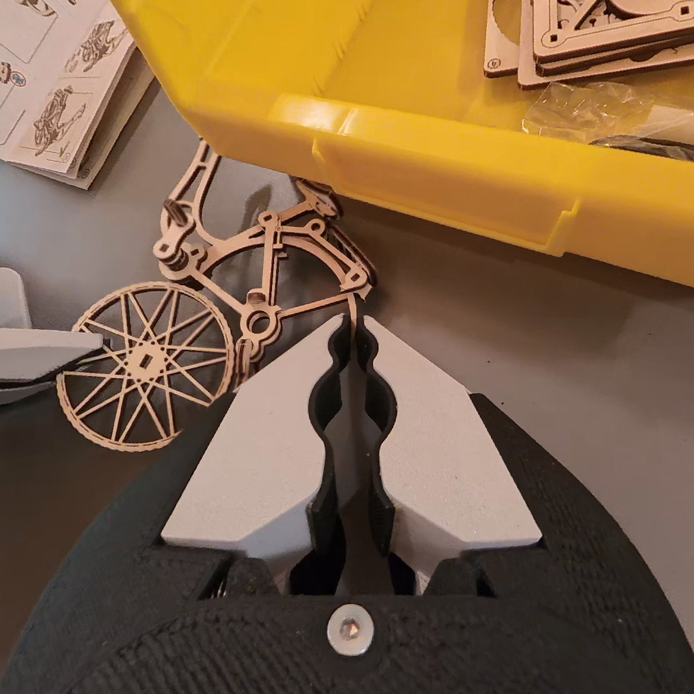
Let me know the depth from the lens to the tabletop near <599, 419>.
12.2 centimeters, roughly.

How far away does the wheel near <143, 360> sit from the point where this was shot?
Around 15.6 centimeters.

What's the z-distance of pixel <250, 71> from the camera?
That's 16.1 centimeters.

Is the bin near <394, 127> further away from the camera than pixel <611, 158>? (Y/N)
Y

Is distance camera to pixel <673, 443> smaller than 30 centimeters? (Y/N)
Y

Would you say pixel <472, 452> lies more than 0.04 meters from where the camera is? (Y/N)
Y

